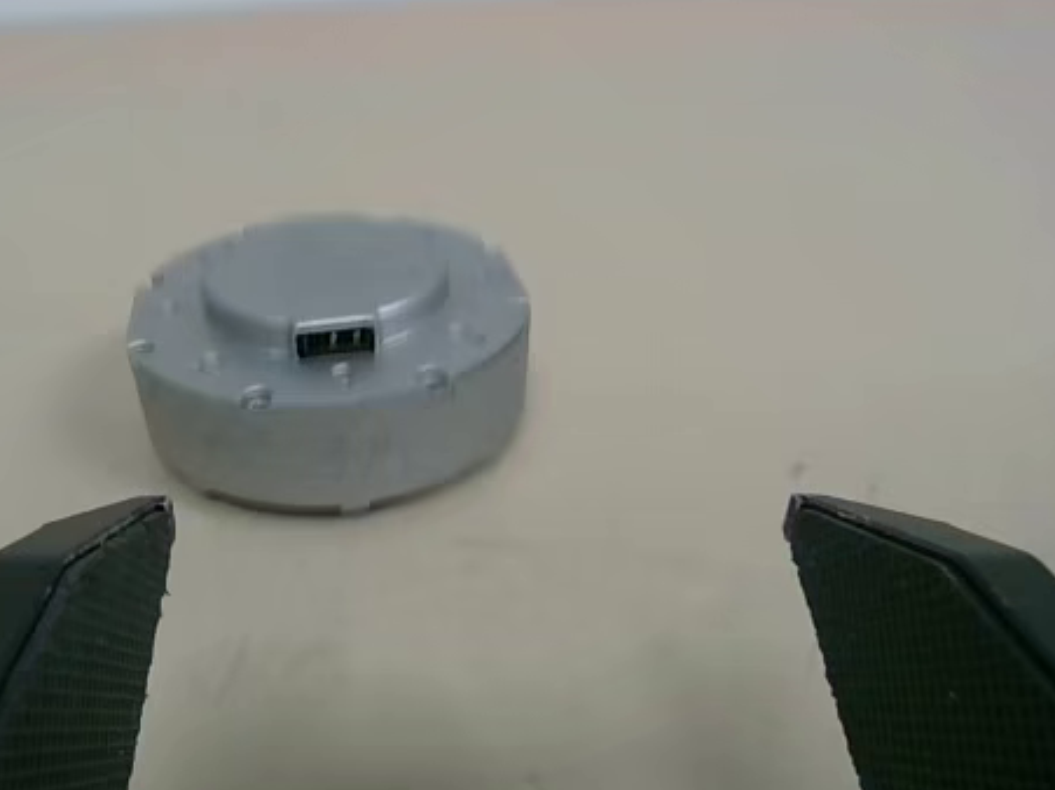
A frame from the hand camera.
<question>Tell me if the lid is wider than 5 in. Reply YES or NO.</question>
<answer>NO</answer>
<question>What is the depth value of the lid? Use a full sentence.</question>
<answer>The image puts the lid at a depth of 7.2 in.</answer>
